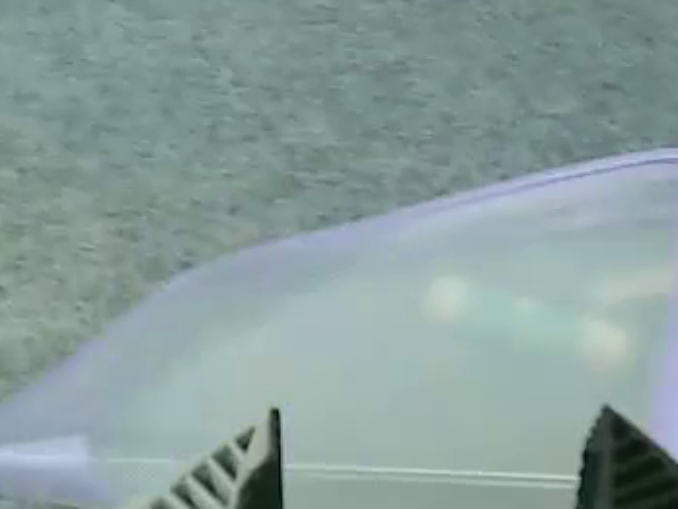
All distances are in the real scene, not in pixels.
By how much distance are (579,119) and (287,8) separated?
0.542 ft

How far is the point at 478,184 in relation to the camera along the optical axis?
41.2cm

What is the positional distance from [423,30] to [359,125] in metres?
0.092

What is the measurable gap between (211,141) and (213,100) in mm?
28

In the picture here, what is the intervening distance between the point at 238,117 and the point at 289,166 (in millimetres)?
38

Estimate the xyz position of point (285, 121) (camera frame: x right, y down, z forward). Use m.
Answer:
(-0.025, -0.063, 0.420)

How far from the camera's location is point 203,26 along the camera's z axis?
0.458m

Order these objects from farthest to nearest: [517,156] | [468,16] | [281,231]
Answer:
[468,16] > [517,156] > [281,231]

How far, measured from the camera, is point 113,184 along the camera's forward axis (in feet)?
1.238

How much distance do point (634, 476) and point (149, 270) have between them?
0.879ft

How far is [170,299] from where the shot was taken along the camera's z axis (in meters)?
0.340

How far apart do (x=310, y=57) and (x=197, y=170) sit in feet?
0.336

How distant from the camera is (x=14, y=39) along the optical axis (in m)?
0.426

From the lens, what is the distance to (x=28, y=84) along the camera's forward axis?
0.408 m

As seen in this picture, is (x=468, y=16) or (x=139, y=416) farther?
(x=468, y=16)

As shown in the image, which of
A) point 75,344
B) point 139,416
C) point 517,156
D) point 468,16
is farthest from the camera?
point 468,16

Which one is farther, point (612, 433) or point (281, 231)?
point (281, 231)

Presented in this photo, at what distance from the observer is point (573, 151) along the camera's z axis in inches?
17.27

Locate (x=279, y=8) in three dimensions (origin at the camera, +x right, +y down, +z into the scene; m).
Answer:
(-0.032, -0.131, 0.477)

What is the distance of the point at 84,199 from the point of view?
369 millimetres

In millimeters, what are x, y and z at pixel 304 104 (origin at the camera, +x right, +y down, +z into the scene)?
(-16, -73, 430)

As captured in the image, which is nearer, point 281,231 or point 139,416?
point 139,416

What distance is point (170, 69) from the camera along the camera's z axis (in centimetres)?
43.1
